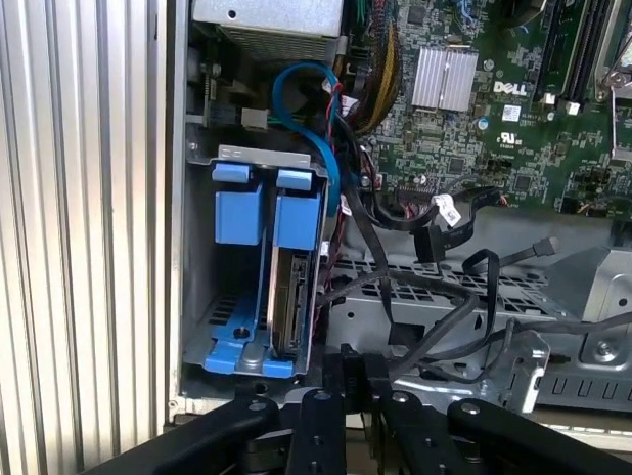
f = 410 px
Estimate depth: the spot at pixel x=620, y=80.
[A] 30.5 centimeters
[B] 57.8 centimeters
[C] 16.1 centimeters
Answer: [A]
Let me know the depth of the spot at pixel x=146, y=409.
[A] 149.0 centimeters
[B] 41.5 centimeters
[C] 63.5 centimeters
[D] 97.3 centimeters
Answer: [B]
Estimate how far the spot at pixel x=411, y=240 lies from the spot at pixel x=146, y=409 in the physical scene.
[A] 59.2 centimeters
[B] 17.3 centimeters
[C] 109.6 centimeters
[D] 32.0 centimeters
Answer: [D]
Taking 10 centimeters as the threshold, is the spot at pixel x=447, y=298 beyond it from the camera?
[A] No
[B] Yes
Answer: [B]
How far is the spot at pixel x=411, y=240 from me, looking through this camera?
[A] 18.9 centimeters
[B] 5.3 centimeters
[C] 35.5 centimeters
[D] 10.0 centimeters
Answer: [C]
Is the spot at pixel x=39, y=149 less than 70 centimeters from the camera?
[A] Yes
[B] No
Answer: [A]
